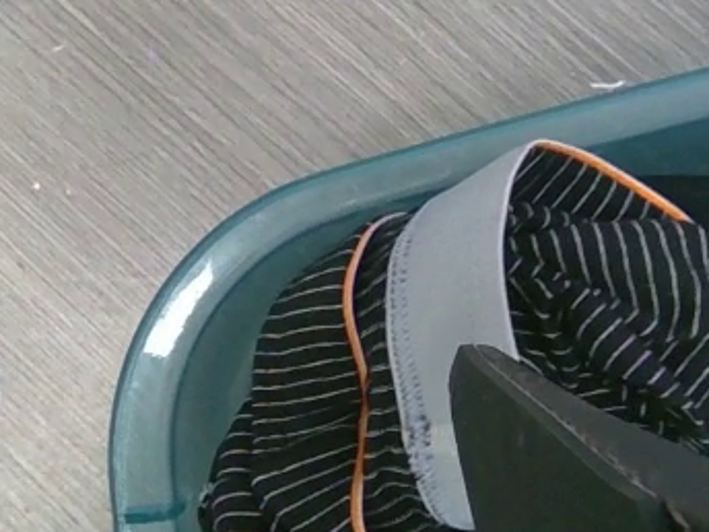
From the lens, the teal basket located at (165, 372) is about 22.7 cm away.
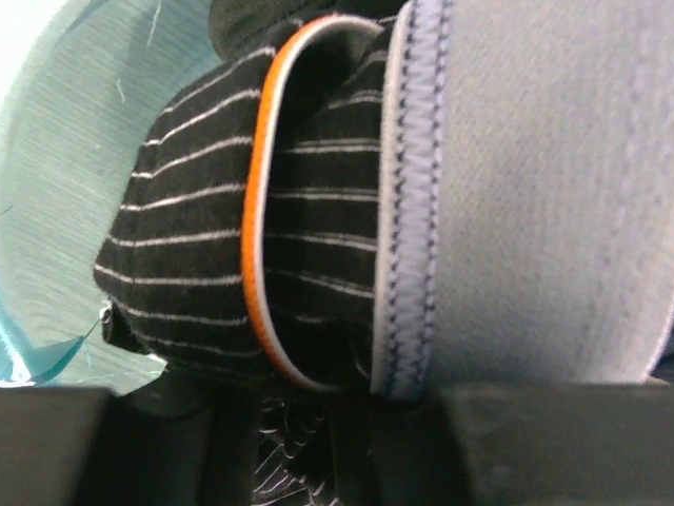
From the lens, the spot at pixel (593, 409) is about 3.5 cm away.
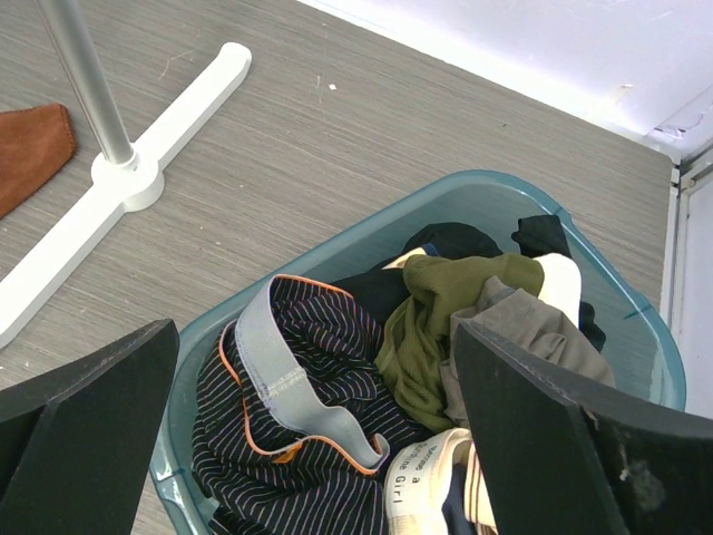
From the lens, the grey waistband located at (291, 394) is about 27.6 cm away.
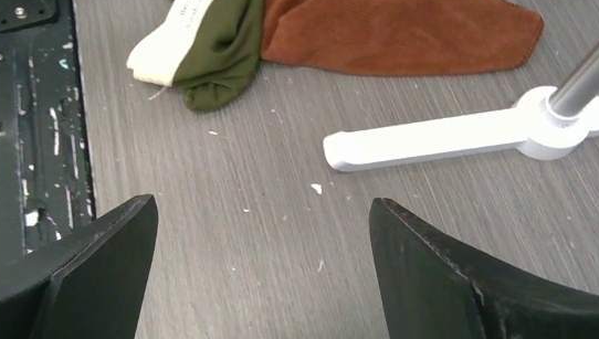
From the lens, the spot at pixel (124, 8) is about 47.7 cm away.
